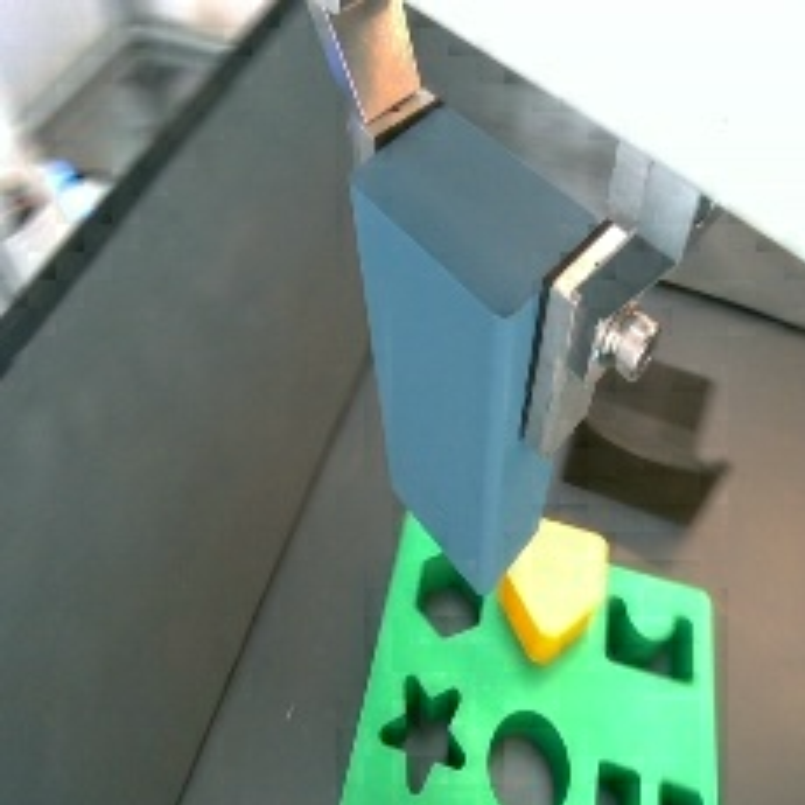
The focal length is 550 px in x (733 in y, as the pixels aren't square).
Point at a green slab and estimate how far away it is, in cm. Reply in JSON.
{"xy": [638, 719], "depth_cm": 36.1}
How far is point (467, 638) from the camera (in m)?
0.383
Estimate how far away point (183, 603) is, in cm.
39.5
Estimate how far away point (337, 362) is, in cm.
52.4
